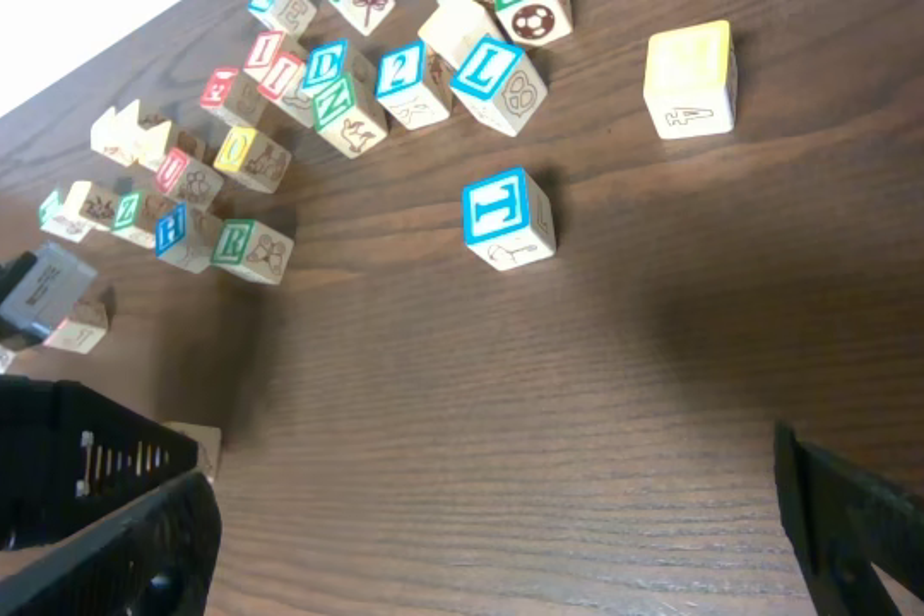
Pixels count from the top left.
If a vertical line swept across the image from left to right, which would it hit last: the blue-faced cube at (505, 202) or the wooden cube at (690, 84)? The wooden cube.
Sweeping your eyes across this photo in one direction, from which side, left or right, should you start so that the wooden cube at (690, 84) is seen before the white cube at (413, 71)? Right.
